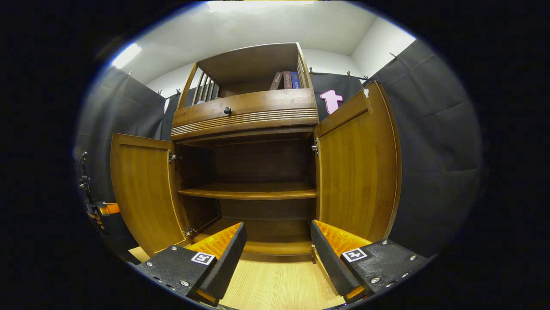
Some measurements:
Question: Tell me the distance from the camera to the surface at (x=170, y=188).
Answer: Looks like 15.6 inches.

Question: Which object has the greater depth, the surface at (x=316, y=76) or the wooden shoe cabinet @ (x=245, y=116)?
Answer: The surface at (x=316, y=76) is further.

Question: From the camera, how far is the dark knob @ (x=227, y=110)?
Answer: 15.1 inches or so.

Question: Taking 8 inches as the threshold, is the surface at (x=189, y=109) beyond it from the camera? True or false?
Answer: true

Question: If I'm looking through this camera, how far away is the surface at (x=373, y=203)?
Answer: The surface at (x=373, y=203) sits about 5.6 inches away.

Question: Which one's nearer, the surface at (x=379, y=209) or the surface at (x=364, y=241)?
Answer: Pretty sure it's the surface at (x=364, y=241).

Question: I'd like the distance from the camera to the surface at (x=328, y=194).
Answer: 12.6 inches.

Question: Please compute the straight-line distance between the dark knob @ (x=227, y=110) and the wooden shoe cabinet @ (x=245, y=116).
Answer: Looks like 2.4 inches.

